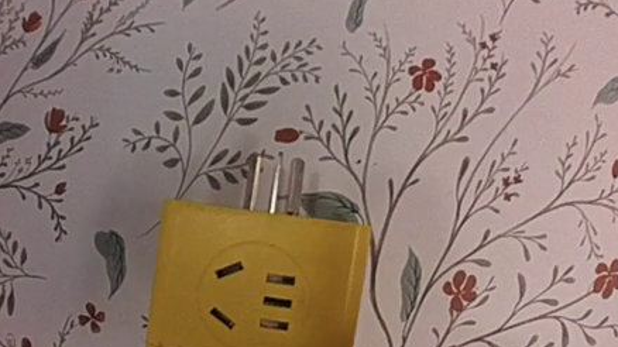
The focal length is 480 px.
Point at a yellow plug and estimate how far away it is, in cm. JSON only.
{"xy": [257, 291], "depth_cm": 12.7}
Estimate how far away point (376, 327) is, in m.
0.178
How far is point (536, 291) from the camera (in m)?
0.170
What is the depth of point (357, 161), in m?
0.185
